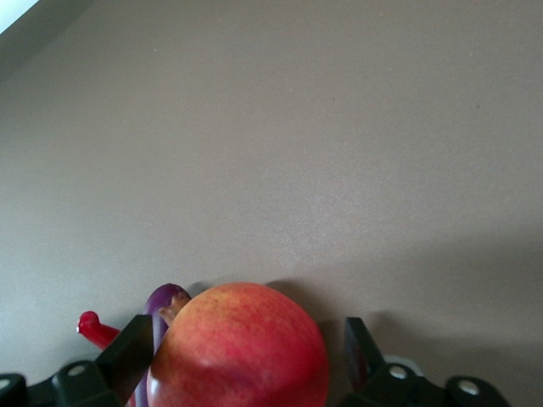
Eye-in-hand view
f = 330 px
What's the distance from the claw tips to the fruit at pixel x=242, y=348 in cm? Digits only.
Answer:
4.3
